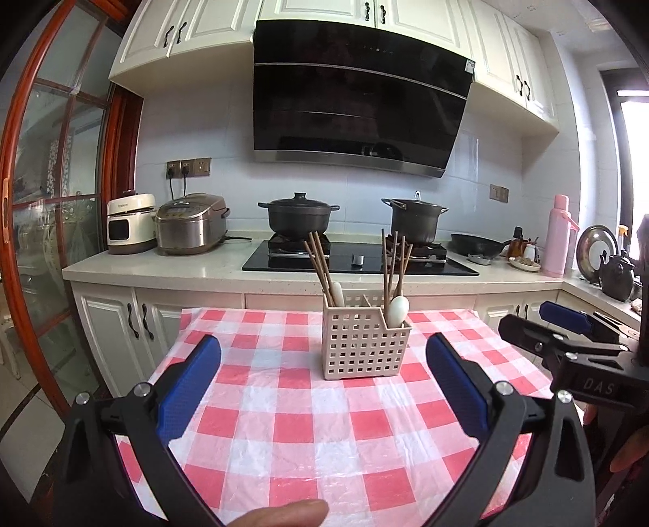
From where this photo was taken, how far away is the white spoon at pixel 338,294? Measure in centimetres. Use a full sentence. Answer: From the viewpoint of this photo, the white spoon at pixel 338,294 is 44.0 cm away.
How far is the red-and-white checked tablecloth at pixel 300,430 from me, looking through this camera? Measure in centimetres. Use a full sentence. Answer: The red-and-white checked tablecloth at pixel 300,430 sits 29.7 cm from the camera.
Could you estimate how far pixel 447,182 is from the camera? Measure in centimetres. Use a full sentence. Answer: The camera is separated from pixel 447,182 by 118.6 cm.
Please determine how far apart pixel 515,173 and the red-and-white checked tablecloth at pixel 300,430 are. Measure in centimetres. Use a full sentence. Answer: The actual distance between pixel 515,173 and the red-and-white checked tablecloth at pixel 300,430 is close to 176.7 cm.
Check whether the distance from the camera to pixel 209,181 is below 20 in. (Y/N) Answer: N
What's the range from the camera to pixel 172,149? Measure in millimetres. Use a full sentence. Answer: The z-distance from the camera to pixel 172,149 is 1011 mm.
